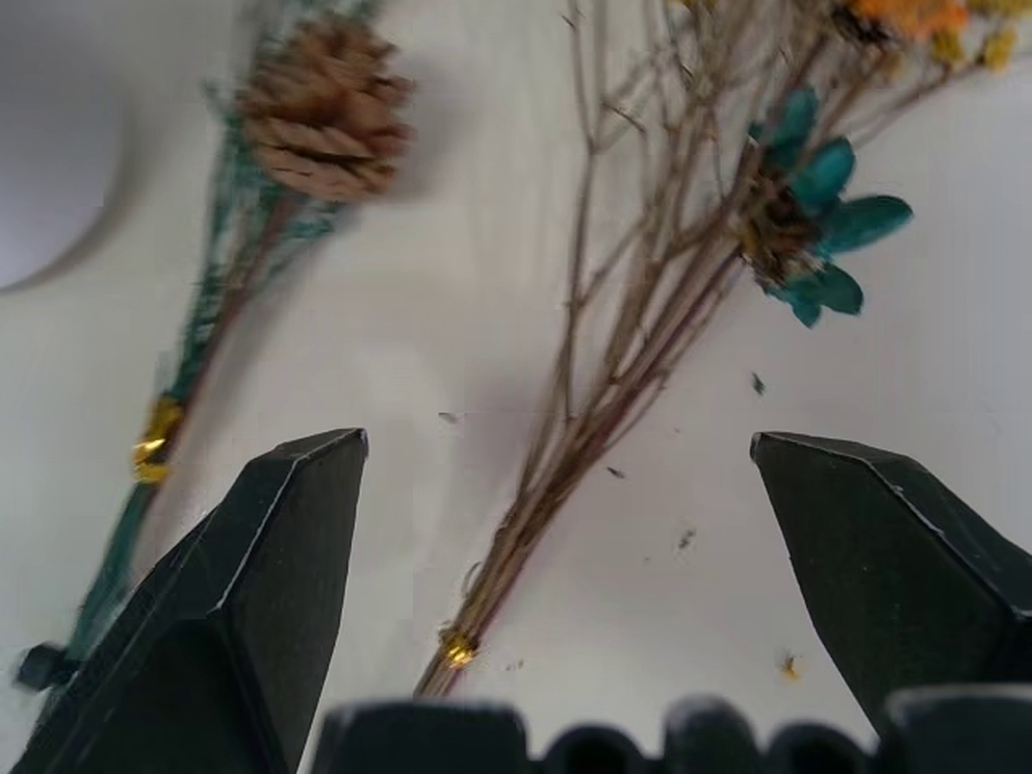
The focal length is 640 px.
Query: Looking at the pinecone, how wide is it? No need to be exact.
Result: 4 cm.
